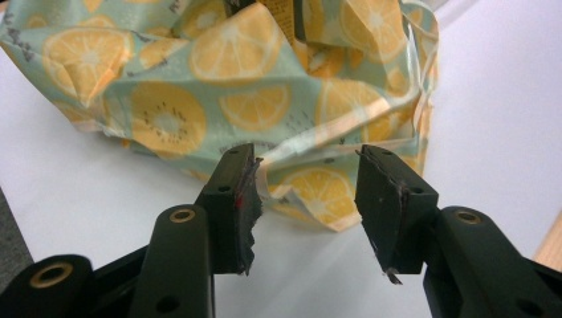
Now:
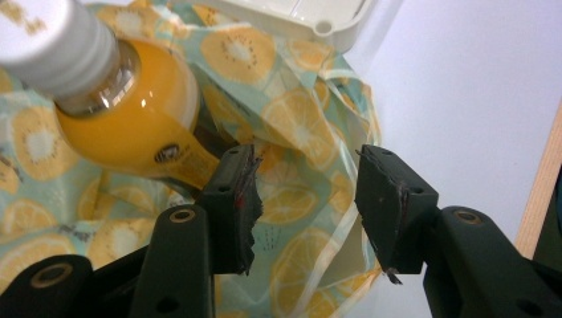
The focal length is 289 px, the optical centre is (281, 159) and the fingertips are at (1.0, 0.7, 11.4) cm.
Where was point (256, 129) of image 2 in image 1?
[330, 17]
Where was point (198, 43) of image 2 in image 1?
out of view
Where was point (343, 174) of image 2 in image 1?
[403, 73]
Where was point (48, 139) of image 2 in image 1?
out of view
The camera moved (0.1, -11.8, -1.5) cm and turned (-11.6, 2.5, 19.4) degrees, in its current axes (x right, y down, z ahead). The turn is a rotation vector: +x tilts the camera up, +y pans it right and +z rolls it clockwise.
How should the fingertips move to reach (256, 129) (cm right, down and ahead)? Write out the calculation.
Same point in image 1: (330, 17)
Lens distortion: small
Corrected for the turn = (330, 17) rotated by (11.6, -2.5, -19.4) degrees = (256, -71)
Disparity in y = -71 - 129 = -200 px
Pixels from centre = -71 - 159 = -230 px
Depth = (focal length * move down - pixels from centre * move ahead) / disparity = (289 * (-11.8) - (-230) * (-1.5)) / (-200) = (-3410.2 - 345) / (-200) = -3755.2 / (-200) = 18.8 cm
Right of the camera = (x - centre x) * depth / focal length = (256 - 281) * 18.8 / 289 = -1.6 cm
Down from the camera = (y - centre y) * depth / focal length = (129 - 159) * 18.8 / 289 = -2.0 cm
Offset = (right, down, depth) - fingertips = (-1.6, -2.0, 18.8) - (1.0, 0.7, 11.4) = (-2.6, -2.7, 7.4) cm
Between the fingers? no
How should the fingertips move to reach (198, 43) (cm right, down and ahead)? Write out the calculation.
Same point in image 1: out of view, so can't triangulate
Depth by eye ~ 18.2 cm
Right of the camera = (x - centre x) * depth / focal length = (198 - 281) * 18.2 / 289 = -5.2 cm
Down from the camera = (y - centre y) * depth / focal length = (43 - 159) * 18.2 / 289 = -7.3 cm
Offset = (right, down, depth) - fingertips = (-5.2, -7.3, 18.2) - (1.0, 0.7, 11.4) = (-6.2, -8.0, 6.8) cm
Between the fingers? no
